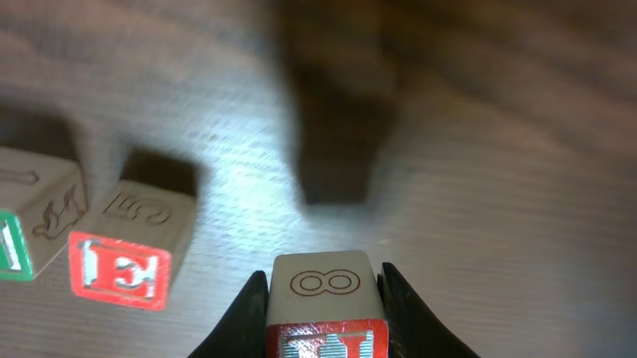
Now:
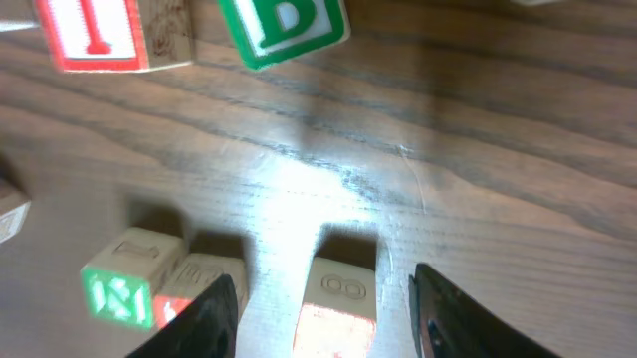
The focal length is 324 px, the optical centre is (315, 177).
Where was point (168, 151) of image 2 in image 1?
[43, 26]
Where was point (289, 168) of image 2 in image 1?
[228, 59]
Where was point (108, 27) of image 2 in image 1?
out of view
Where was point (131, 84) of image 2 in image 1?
out of view
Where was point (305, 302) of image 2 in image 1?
moved
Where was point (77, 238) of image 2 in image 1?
out of view
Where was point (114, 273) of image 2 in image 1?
out of view
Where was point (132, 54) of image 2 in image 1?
out of view
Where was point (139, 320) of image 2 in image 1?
[12, 272]
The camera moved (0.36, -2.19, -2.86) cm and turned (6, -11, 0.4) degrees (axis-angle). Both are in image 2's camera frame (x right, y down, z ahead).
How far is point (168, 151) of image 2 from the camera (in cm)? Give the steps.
Match in image 1: (43, 26)
Lens distortion: small
Without the rotation = (43, 26) rotated by (-6, 11, -0.4) degrees = (142, 82)
Disparity in y = 82 - 151 = -69 px
Pixels from centre = 82 - 177 = -95 px
Depth = (focal length * move down - pixels from centre * move ahead) / disparity = (324 * (-2.19) - (-95) * (-2.86)) / (-69) = (-709.56 - 271.7) / (-69) = -981.26 / (-69) = 14.2 cm
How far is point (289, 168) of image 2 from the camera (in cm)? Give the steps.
Match in image 1: (228, 59)
Lens distortion: small
Without the rotation = (228, 59) rotated by (-6, 11, -0.4) degrees = (293, 100)
Disparity in y = 100 - 168 = -68 px
Pixels from centre = 100 - 177 = -77 px
Depth = (focal length * move down - pixels from centre * move ahead) / disparity = (324 * (-2.19) - (-77) * (-2.86)) / (-68) = (-709.56 - 220.22) / (-68) = -929.78 / (-68) = 13.7 cm
